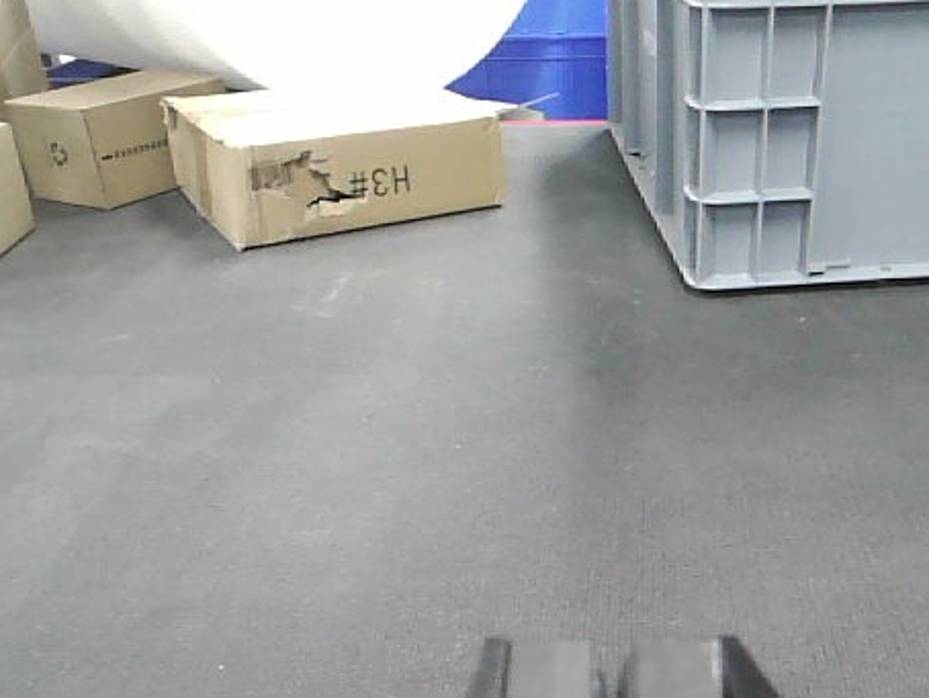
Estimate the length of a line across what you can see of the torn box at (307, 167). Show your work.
Physical size: about 32.4 cm
Edges: (177, 175), (502, 156)
Size in the image = sqrt((502 - 177)^2 + (175 - 156)^2) = 326 px
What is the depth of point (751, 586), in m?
0.455
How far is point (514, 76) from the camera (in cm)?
152.2
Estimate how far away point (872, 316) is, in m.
0.724
